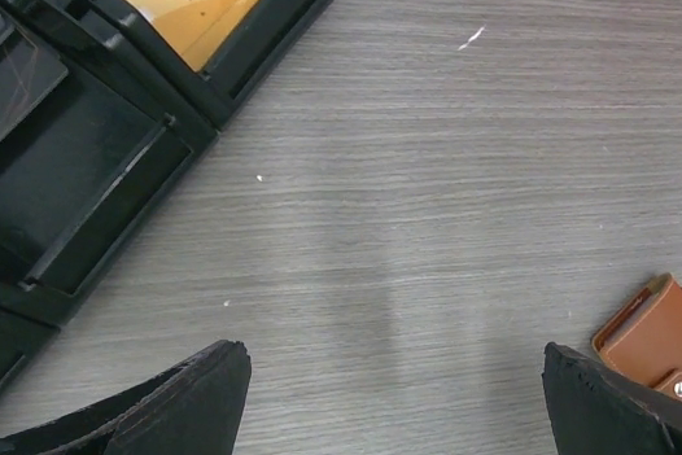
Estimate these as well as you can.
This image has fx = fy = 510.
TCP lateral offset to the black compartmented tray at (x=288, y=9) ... Left by 2.1 inches.
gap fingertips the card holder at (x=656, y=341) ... 9.3 inches.
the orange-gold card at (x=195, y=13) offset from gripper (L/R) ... Left by 4.4 inches.
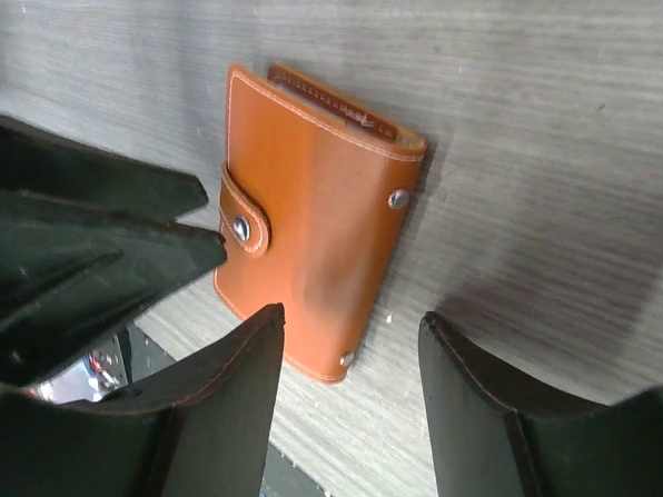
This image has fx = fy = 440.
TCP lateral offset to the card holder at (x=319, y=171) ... Left by 0.4 inches.
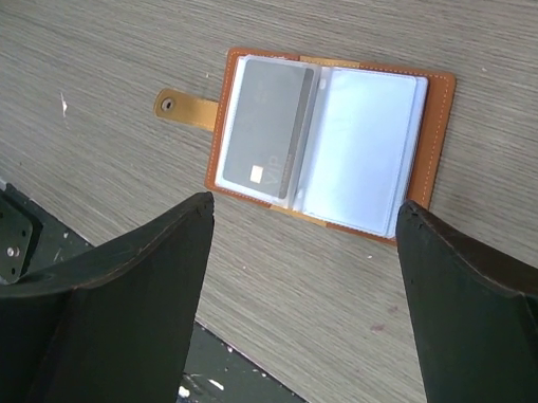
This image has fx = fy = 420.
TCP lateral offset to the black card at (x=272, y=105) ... Left by 0.9 inches.
